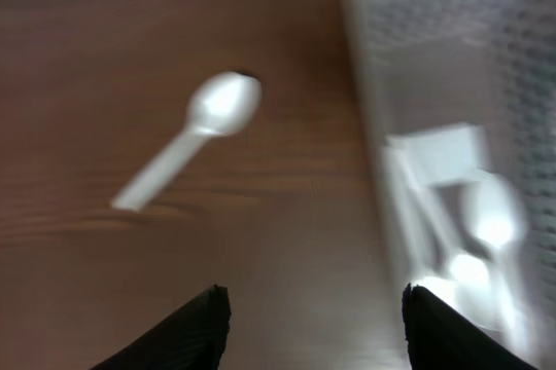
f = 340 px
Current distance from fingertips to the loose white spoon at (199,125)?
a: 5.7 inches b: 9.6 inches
b
